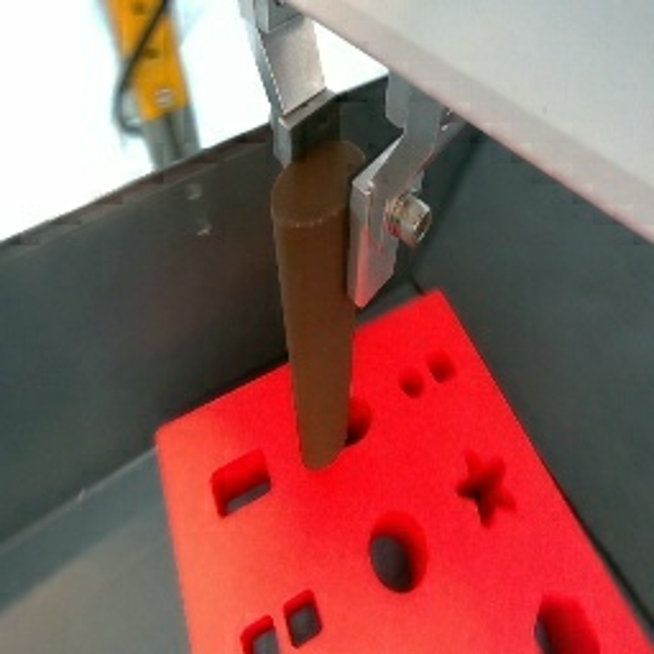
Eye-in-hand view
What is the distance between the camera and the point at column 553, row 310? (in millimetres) 307
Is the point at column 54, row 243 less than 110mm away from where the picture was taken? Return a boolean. False
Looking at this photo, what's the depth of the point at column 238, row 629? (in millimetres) 217
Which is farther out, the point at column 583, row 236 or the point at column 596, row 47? point at column 583, row 236
